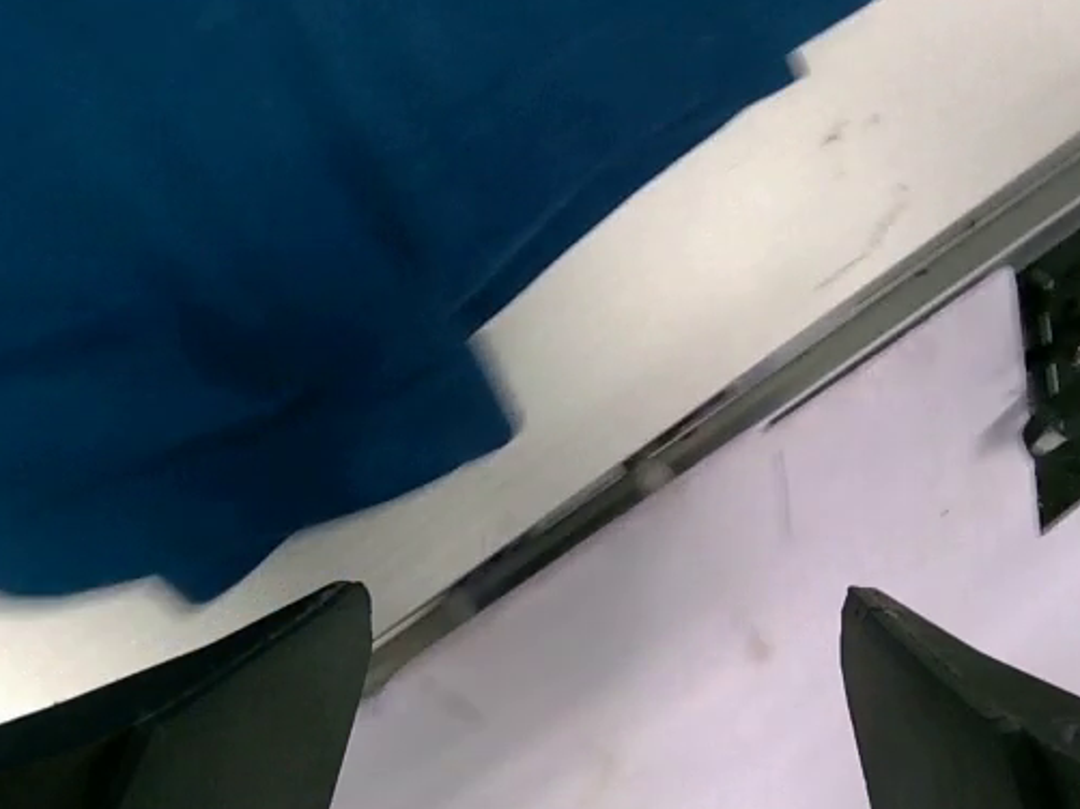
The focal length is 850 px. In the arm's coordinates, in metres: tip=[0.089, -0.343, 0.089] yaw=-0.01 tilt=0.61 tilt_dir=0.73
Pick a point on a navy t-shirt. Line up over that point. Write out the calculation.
Navy t-shirt: pixel (218, 244)
Going straight down, the gripper lands at: (474, 451)
Gap right in the picture: about -0.047 m
Gap up in the picture: about 0.056 m
Picture right, in the arm's axes = (cos(yaw), sin(yaw)) = (cos(-0.01), sin(-0.01)) = (1.000, -0.010)
Picture up, in the arm's axes = (-sin(yaw), cos(yaw)) = (0.010, 1.000)
Move = gap right * picture right + gap up * picture up = -0.047 * (1.000, -0.010) + 0.056 * (0.010, 1.000) = (-0.046, 0.056) m
Goal = tip + move = (0.089, -0.343) + (-0.046, 0.056) = (0.043, -0.287) m
Length of the move = sqrt((-0.046)^2 + 0.056^2) = 0.072 m
Lined up before the move (within 0.02 m)? 0.072 >= 0.02, so no
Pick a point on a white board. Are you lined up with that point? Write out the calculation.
White board: pixel (670, 696)
Going straight down, the gripper lands at: (474, 451)
Gap right in the picture: about 0.057 m
Gap up in the picture: about -0.098 m
Picture right, in the arm's axes = (cos(yaw), sin(yaw)) = (cos(-0.01), sin(-0.01)) = (1.000, -0.010)
Picture up, in the arm's axes = (-sin(yaw), cos(yaw)) = (0.010, 1.000)
Move = gap right * picture right + gap up * picture up = 0.057 * (1.000, -0.010) + (-0.098) * (0.010, 1.000) = (0.056, -0.099) m
Goal = tip + move = (0.089, -0.343) + (0.056, -0.099) = (0.145, -0.442) m
Length of the move = sqrt(0.056^2 + (-0.099)^2) = 0.114 m
Lined up (within 0.02 m)? 0.114 >= 0.02, so no
